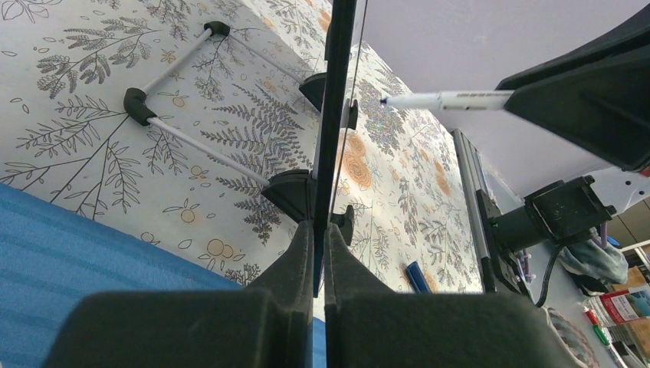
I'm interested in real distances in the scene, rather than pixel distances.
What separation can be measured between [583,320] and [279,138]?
2.632ft

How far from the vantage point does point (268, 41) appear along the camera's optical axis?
0.378m

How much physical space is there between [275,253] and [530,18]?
68.1 centimetres

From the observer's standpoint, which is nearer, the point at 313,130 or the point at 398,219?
the point at 313,130

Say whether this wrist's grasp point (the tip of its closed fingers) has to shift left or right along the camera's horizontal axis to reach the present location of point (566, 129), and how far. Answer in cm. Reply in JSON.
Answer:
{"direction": "right", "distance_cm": 14.1}

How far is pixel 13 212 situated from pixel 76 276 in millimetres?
35

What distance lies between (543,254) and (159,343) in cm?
87.6

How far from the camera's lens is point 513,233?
0.521 m

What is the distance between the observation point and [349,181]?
0.345 metres

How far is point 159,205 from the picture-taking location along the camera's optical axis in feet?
0.616

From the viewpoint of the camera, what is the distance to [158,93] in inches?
8.99

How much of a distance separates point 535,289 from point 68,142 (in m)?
0.671

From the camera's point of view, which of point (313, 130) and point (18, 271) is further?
point (313, 130)

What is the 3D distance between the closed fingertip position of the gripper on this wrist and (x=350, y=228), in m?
0.110

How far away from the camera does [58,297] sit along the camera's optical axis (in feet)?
0.414

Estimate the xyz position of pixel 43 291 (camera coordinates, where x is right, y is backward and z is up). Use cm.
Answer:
(-10.8, -12.4, -4.0)

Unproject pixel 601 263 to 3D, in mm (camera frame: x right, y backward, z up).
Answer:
(642, -762, -177)

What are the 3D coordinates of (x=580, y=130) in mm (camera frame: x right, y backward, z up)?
(147, -189, 33)

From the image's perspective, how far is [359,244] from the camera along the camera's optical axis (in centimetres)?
29.8

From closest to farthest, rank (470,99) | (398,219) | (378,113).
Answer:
(470,99) < (398,219) < (378,113)

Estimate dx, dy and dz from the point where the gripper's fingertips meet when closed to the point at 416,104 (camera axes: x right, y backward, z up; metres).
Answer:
(0.054, -0.042, 0.067)

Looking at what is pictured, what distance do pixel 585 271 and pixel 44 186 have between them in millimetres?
1017

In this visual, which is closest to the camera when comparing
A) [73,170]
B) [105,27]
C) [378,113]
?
[73,170]

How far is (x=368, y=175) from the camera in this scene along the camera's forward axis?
0.380 meters

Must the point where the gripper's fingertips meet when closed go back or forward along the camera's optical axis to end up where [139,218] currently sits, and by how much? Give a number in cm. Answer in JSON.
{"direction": "forward", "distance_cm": 2.7}

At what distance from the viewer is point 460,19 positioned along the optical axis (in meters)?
0.639

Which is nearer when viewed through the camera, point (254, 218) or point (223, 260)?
point (223, 260)
